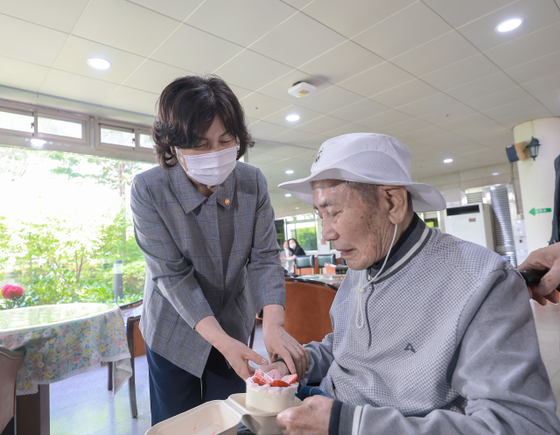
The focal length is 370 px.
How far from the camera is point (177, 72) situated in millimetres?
4277

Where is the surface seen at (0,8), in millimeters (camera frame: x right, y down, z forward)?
(-2287, -1711, 3002)

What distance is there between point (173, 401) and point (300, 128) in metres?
5.71

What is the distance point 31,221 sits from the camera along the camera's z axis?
4.93 metres

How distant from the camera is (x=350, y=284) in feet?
4.14

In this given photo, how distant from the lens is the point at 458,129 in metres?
6.98

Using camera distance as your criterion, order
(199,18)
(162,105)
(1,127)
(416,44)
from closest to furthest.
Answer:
(162,105), (199,18), (416,44), (1,127)

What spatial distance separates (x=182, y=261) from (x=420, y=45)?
3.80 meters

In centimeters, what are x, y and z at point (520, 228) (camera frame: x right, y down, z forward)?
(562, 25, 858)

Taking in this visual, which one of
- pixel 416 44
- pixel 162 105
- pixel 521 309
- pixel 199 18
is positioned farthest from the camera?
pixel 416 44

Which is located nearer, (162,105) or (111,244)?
(162,105)

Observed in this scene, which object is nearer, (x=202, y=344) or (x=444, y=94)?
(x=202, y=344)

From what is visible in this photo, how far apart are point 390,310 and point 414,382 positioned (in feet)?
0.61

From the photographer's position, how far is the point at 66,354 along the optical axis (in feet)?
7.55

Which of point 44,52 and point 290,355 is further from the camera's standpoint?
point 44,52

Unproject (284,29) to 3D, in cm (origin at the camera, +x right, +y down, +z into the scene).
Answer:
(5, -180, 351)

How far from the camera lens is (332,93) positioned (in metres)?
5.05

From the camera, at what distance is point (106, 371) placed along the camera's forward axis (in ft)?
13.0

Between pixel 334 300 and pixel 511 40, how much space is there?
421 cm

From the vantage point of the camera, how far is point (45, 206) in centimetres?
504

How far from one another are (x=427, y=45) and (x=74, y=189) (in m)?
4.96

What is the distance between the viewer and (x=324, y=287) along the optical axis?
118 inches

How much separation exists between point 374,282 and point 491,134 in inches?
310
